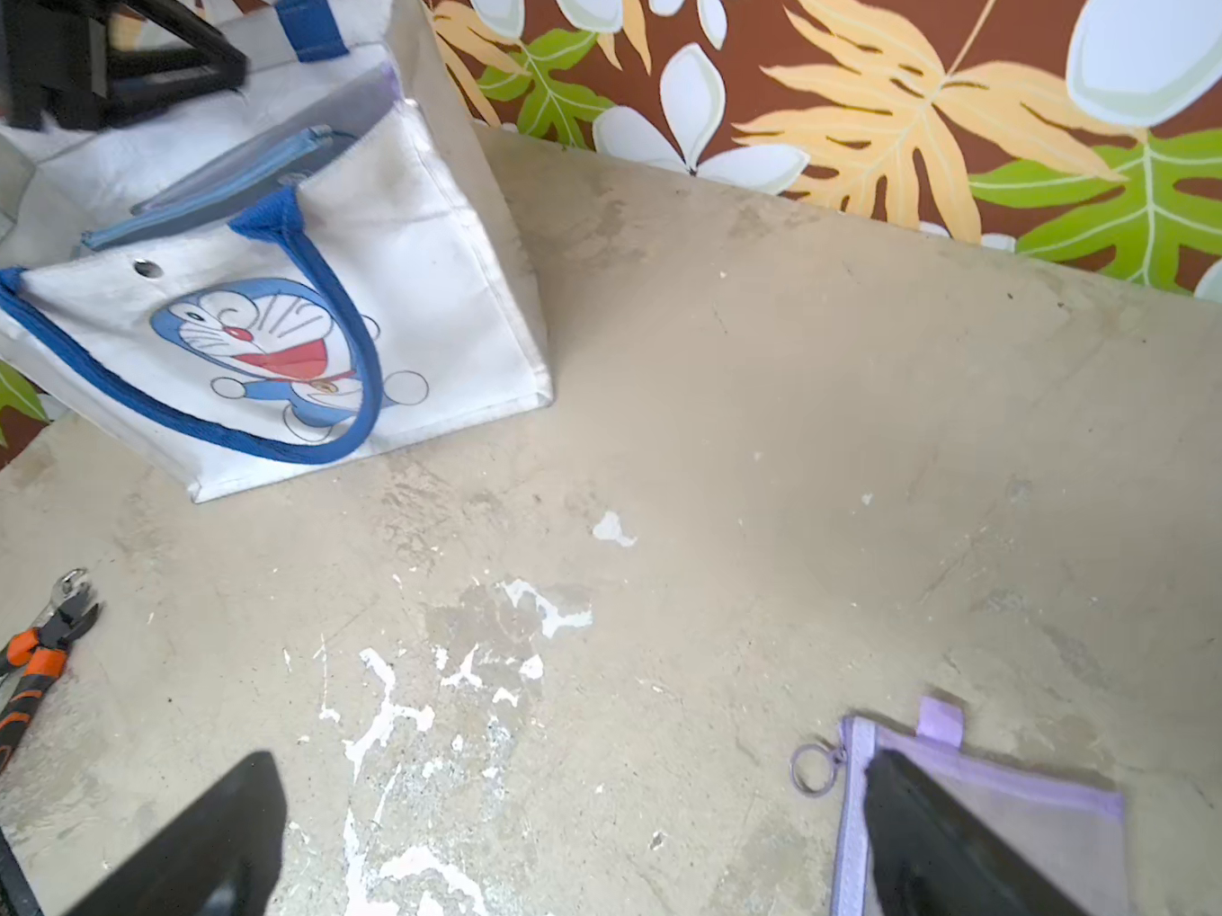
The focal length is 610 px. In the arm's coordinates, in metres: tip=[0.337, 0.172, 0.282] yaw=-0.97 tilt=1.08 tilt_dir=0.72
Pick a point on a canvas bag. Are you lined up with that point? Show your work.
Canvas bag: at (222, 337)
Spot straight below the gripper: (685, 863)
Offset right in the picture ~ -0.254 m
Offset up in the picture ~ 0.252 m
Picture right, in the arm's axes = (cos(yaw), sin(yaw)) = (cos(-0.97), sin(-0.97)) = (0.565, -0.825)
Picture up, in the arm's axes = (-sin(yaw), cos(yaw)) = (0.825, 0.565)
Move = offset right * picture right + offset up * picture up = -0.254 * (0.565, -0.825) + 0.252 * (0.825, 0.565) = (0.064, 0.352) m
Target = tip + move = (0.337, 0.172) + (0.064, 0.352) = (0.401, 0.524) m
Distance to move = sqrt(0.064**2 + 0.352**2) = 0.358 m
Lined up (within 0.02 m)? 0.358 >= 0.02, so no
